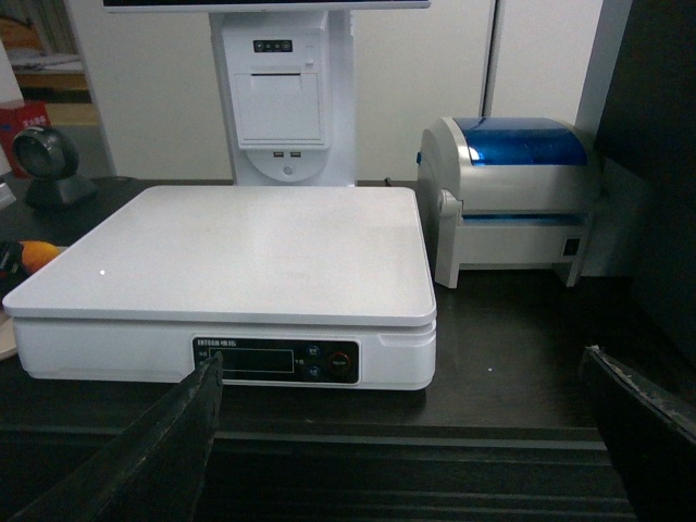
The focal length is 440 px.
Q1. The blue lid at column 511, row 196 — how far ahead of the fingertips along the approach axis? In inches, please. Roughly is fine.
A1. 15 inches.

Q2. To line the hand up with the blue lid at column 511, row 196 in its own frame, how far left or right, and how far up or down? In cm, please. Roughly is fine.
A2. Right 15 centimetres; down 9 centimetres.

